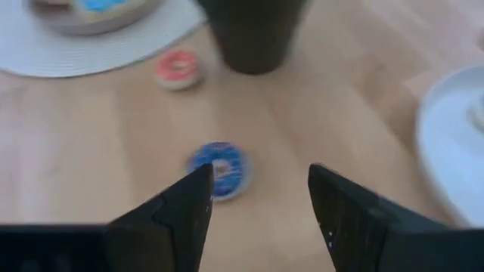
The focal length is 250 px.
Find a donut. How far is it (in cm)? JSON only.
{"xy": [177, 67], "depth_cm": 26.9}
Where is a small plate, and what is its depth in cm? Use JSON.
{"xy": [449, 135], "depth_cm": 20.3}
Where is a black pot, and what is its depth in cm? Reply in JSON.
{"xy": [252, 23], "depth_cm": 20.8}
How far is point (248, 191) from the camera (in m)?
0.208
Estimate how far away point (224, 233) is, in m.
0.192
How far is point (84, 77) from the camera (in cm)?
29.3
